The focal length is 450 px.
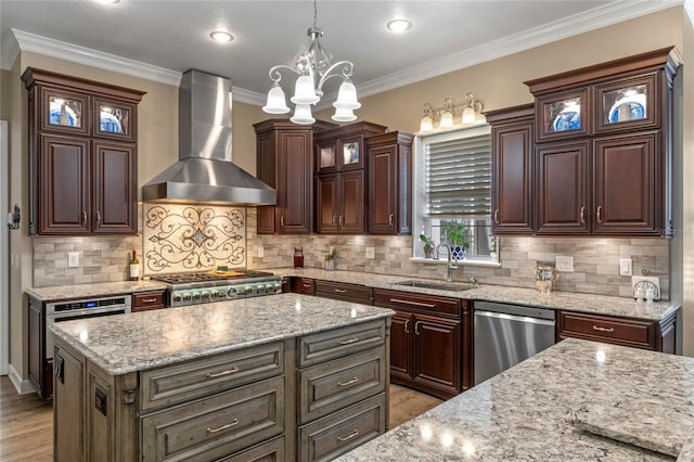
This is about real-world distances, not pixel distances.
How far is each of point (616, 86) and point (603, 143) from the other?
40 cm

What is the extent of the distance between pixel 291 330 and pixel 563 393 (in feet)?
4.16

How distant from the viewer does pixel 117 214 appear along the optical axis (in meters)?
4.18

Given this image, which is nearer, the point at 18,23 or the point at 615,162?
the point at 615,162

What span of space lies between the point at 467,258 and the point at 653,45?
228cm

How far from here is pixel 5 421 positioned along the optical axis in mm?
3379

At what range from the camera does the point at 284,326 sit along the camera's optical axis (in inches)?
90.0

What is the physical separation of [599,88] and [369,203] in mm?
2413

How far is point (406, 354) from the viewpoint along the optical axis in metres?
4.04

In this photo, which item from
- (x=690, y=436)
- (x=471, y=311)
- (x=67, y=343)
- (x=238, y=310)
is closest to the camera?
(x=690, y=436)

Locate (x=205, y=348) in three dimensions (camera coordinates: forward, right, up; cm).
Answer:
(190, -60, -50)

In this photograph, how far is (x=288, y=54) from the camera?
4.40 meters

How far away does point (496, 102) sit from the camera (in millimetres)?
4188

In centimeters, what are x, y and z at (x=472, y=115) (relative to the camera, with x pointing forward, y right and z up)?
(426, 119, 110)

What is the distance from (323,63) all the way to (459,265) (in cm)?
248

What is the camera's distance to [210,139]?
491cm

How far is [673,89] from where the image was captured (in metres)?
3.17

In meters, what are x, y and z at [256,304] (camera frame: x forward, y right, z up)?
(2.92, -0.59, -0.48)

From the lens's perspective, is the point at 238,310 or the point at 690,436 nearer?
the point at 690,436

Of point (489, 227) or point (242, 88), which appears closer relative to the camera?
point (489, 227)

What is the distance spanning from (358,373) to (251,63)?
3.44 metres

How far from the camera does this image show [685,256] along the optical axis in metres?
3.23

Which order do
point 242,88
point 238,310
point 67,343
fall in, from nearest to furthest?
1. point 67,343
2. point 238,310
3. point 242,88
